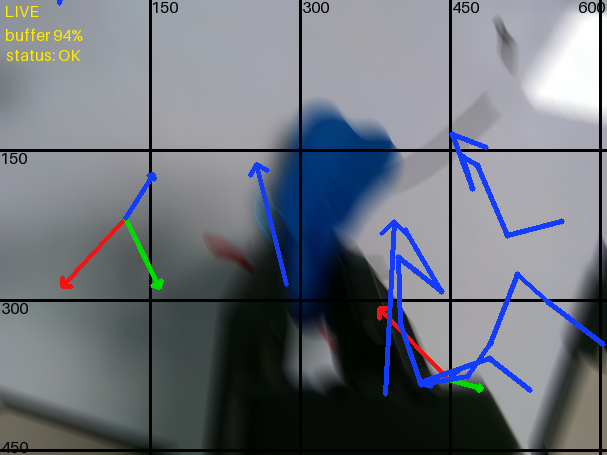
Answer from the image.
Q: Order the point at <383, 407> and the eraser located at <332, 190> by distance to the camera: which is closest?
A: The point at <383, 407>
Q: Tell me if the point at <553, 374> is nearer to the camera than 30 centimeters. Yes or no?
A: Yes
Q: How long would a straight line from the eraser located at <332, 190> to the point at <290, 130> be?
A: About 4.0 centimeters
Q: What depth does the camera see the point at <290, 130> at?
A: About 15.5 centimeters
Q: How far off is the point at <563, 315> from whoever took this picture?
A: About 15.0 centimeters
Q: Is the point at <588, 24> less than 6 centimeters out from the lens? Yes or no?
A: No
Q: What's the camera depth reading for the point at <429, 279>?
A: About 15.5 centimeters
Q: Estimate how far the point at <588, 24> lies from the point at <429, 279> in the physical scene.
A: About 11.2 centimeters
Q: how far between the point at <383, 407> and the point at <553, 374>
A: About 13.4 centimeters
